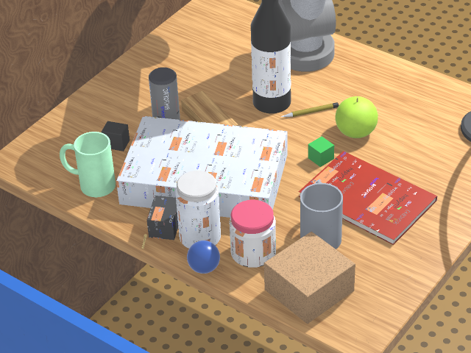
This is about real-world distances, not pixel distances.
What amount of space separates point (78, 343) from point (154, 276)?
1.329m

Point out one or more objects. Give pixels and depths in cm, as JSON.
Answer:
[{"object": "jar", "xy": [198, 208], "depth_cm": 209.2}]

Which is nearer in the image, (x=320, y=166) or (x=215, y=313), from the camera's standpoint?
(x=320, y=166)

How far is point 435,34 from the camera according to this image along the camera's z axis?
150.48 inches

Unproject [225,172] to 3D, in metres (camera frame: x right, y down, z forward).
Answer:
(-0.018, -0.007, 2.228)

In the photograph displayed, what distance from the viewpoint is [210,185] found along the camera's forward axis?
209.5 cm

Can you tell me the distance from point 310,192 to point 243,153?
18.3cm

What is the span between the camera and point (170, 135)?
231.0 centimetres

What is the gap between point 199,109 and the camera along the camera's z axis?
2.414 meters

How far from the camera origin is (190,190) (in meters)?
2.089

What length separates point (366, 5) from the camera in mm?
3953

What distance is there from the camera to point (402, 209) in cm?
220.7

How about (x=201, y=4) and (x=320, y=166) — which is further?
(x=201, y=4)

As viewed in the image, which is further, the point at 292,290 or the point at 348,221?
the point at 348,221

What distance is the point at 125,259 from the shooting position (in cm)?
303.6

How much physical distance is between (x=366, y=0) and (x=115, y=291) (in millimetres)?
1444

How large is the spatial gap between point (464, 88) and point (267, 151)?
1.552 feet

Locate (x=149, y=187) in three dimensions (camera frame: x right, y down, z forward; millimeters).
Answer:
(-154, 19, 2216)
